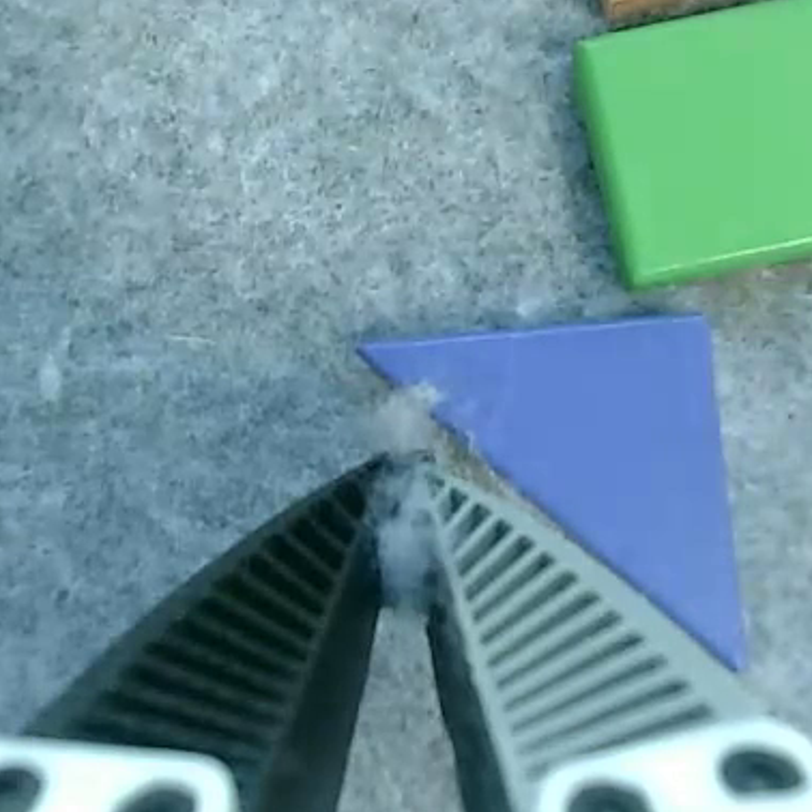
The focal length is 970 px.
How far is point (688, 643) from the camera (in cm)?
9.0
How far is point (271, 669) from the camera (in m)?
0.091
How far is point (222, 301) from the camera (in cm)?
14.3
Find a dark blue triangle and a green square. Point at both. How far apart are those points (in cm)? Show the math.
Dark blue triangle: pixel (596, 415), depth ≈ 12.7 cm
Green square: pixel (729, 140), depth ≈ 13.0 cm
Offset in the image plane ≈ 4.1 cm
Depth offset = 13.0 - 12.7 = 0.3 cm
Straight-line distance = sqrt(offset in the image plane^2 + depth offset^2) = sqrt(4.1^2 + 0.3^2) = 4.1 cm
